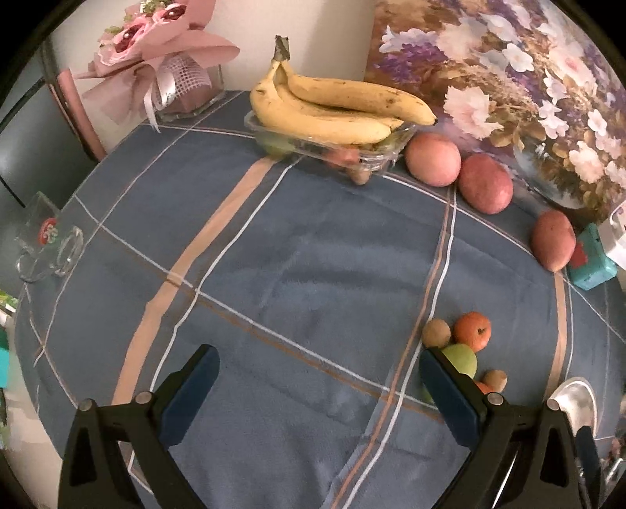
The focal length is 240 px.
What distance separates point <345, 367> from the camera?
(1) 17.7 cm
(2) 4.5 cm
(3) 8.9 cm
(1) 17.7 cm
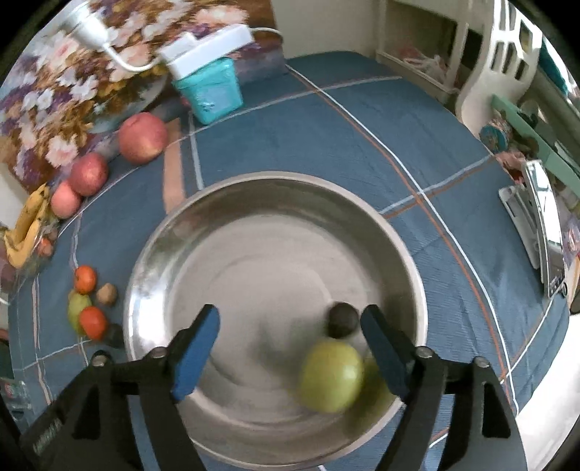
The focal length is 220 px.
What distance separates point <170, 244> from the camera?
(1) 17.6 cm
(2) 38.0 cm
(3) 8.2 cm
(1) 17.6 cm
